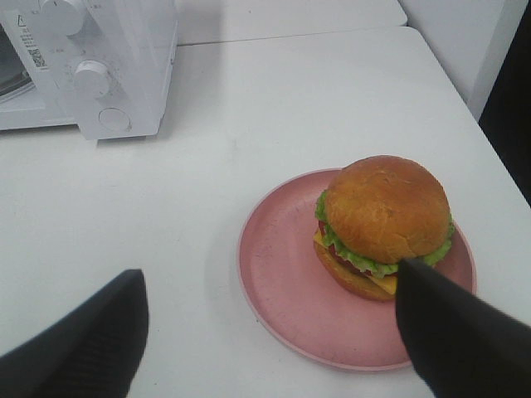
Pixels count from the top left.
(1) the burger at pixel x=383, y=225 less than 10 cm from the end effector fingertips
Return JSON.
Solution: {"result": false}
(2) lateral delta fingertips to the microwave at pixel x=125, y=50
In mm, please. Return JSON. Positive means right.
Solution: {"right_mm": -144}
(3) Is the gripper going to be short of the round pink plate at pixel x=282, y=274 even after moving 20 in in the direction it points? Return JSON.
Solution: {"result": false}
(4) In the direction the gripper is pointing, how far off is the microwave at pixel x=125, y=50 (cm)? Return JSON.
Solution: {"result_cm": 36.8}
